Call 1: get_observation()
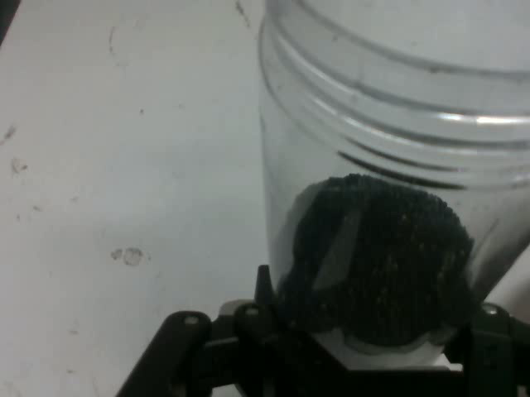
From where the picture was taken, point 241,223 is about 33.3 cm away.
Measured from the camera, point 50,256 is 33.4 cm away.
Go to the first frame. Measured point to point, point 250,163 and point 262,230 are 5.5 cm apart.
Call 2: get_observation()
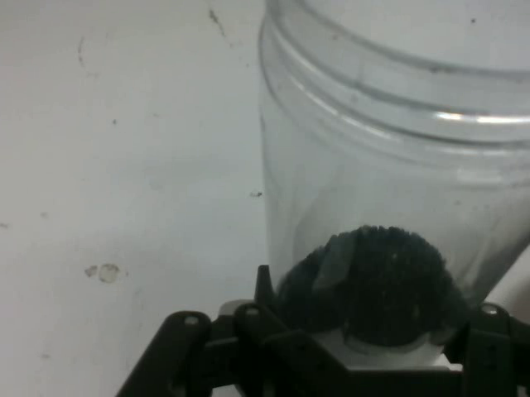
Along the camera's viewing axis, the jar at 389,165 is 31.7 cm out.
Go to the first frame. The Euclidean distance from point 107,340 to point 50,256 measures 7.5 cm.
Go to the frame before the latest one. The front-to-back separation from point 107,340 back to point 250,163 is 5.9 cm.
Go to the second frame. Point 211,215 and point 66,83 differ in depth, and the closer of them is point 211,215.
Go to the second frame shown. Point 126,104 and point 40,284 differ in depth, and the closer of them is point 40,284.
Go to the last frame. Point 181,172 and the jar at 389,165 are 14.0 cm apart.
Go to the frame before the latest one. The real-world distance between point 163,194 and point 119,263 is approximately 5.7 cm.
